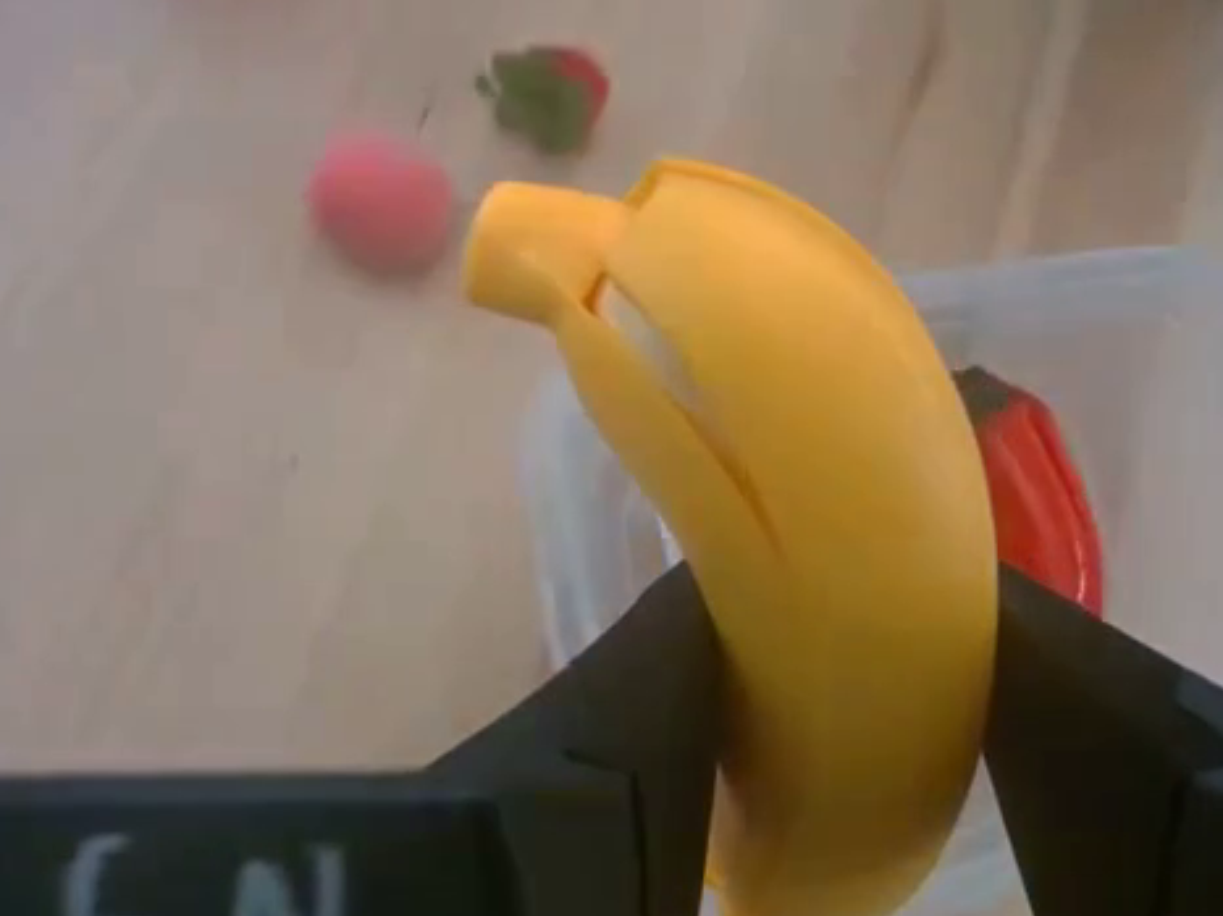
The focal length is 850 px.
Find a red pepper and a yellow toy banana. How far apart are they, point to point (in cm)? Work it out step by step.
Red pepper: at (1040, 505), depth ≈ 20.5 cm
Yellow toy banana: at (765, 389), depth ≈ 7.2 cm
Gap in the image plane ≈ 7.2 cm
Depth gap = 20.5 − 7.2 = 13.3 cm
Distance = √(gap in the image plane² + depth gap²) = √(7.2² + 13.3²) = 15.1 cm
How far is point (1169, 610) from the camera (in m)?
0.24
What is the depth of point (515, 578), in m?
0.20
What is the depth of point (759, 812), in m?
0.09
